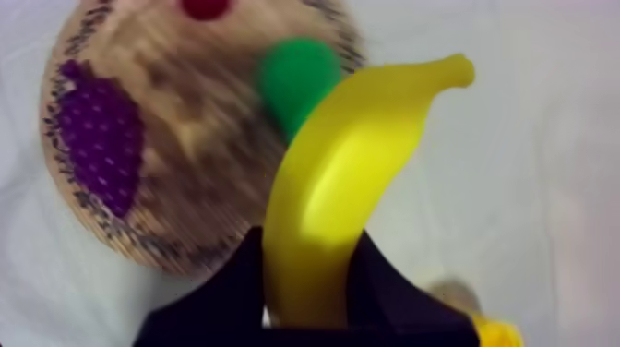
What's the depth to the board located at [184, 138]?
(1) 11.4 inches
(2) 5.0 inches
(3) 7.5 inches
(1) 11.4 inches
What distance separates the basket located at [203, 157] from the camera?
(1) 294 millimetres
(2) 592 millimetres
(1) 294 millimetres
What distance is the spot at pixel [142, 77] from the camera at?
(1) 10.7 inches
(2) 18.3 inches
(1) 10.7 inches
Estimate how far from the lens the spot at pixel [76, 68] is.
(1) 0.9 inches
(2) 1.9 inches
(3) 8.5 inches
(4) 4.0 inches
(3) 8.5 inches
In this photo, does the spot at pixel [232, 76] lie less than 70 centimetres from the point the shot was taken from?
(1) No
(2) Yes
(2) Yes
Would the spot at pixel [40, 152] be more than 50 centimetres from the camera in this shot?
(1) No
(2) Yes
(1) No
